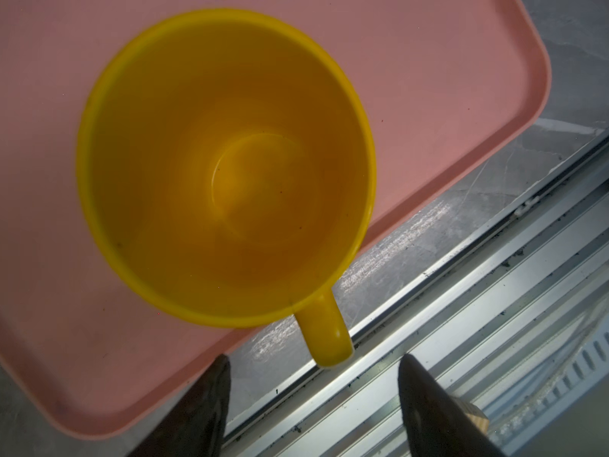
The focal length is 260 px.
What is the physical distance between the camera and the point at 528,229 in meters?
0.183

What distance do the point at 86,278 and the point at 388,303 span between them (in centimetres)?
20.2

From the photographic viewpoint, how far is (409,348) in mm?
189

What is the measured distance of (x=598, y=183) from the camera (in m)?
0.182

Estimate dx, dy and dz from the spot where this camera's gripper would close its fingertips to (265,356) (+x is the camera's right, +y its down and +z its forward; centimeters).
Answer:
(-3.0, 3.4, 8.8)

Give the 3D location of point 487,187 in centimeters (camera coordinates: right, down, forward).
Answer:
(13.1, -2.7, 17.7)

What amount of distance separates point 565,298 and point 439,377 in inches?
4.33

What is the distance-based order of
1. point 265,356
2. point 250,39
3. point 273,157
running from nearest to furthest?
point 250,39
point 273,157
point 265,356

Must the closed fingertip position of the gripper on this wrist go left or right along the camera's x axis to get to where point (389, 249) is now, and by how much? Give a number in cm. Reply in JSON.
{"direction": "right", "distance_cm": 5.6}

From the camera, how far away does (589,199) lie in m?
0.182

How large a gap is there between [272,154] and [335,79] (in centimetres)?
9.6

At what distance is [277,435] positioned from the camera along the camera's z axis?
193mm

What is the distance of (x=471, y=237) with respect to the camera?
18.0 cm

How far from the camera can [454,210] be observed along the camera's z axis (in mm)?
177

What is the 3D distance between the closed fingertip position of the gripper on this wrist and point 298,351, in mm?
94

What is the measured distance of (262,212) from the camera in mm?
165

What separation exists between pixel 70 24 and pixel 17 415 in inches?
9.32

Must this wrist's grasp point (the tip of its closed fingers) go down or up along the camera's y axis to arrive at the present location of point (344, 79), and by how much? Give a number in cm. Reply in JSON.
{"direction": "up", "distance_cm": 8.8}

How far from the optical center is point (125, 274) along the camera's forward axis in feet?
0.236

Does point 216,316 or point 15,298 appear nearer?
point 216,316

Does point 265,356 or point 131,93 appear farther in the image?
point 265,356

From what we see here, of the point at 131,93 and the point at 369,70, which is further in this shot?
the point at 369,70

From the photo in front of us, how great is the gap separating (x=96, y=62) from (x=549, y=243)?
329mm

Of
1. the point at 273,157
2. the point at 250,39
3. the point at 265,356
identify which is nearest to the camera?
the point at 250,39

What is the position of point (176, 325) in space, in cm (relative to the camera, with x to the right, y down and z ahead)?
(-8.5, 6.0, 17.5)

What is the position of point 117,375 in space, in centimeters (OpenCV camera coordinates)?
(-12.3, 9.1, 17.7)

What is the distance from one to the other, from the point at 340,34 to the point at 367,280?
15.3cm
